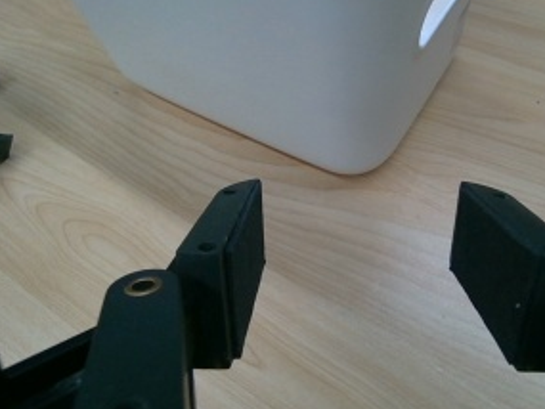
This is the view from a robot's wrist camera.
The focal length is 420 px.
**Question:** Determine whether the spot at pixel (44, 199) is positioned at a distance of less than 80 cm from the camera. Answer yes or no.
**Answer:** yes

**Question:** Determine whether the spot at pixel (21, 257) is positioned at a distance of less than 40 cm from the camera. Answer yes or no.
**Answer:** yes

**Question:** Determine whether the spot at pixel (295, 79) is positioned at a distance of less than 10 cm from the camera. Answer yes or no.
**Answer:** no

